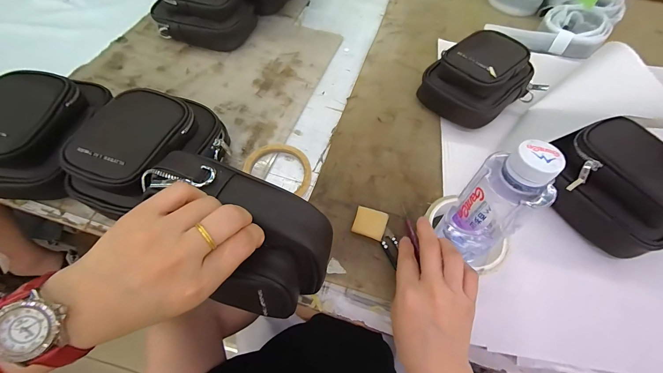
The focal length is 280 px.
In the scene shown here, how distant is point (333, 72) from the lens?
0.531 m

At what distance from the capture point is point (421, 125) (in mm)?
453

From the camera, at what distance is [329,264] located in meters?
0.335

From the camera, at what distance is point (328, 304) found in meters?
0.320

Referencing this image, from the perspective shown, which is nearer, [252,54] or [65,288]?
[65,288]

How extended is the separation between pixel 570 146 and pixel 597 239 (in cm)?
11.5

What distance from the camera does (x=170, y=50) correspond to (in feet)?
1.723

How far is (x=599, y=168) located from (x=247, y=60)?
1.807 ft

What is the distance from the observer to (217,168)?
24.3 cm

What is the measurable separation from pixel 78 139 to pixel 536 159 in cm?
42.6

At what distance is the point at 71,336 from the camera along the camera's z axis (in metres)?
0.164

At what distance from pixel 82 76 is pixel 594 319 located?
0.811 m

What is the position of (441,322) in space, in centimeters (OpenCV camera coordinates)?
(9.6, 11.9, 24.6)

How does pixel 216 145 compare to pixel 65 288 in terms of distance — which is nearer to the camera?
pixel 65 288

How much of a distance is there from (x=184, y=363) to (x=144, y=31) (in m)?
0.640

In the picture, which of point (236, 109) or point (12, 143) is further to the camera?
point (236, 109)

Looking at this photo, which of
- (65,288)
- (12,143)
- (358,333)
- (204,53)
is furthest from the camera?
(358,333)

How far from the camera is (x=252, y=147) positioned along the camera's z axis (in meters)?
0.421

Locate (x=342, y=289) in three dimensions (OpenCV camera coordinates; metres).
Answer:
(0.013, 0.121, 0.330)

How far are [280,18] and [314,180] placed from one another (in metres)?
0.406

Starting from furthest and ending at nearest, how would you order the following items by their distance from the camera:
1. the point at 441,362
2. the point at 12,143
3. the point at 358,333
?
the point at 358,333 > the point at 12,143 > the point at 441,362

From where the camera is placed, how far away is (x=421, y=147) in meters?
0.430

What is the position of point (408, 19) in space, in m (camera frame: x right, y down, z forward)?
(0.167, -0.361, 0.611)
